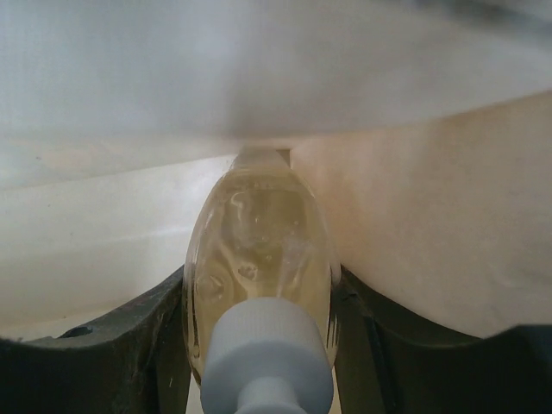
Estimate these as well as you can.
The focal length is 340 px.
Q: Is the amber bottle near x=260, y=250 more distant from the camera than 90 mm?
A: Yes
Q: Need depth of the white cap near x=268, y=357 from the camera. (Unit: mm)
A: Looks like 75 mm.
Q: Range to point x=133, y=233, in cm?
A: The camera is 24.2 cm from point x=133, y=233.
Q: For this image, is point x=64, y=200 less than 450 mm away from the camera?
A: Yes
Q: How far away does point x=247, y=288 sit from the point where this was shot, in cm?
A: Looks like 10.8 cm.
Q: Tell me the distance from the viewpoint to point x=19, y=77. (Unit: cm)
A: The camera is 20.3 cm from point x=19, y=77.
